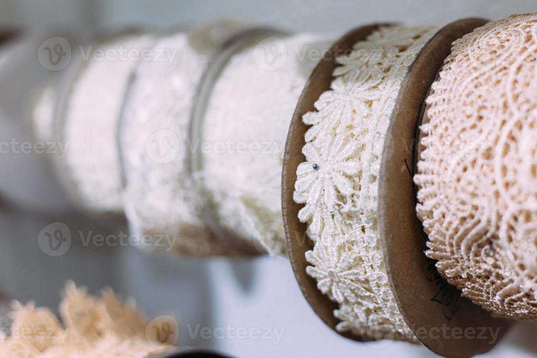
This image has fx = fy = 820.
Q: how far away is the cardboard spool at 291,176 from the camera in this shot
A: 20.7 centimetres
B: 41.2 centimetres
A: B
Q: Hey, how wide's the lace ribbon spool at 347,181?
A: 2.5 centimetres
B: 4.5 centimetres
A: B
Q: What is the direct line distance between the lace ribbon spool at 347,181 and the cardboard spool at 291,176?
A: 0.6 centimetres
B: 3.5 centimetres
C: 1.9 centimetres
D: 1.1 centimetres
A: B
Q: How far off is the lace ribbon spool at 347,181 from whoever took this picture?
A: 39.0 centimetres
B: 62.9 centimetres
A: A
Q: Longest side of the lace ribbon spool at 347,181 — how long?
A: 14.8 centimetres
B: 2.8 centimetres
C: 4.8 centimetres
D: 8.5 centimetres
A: A
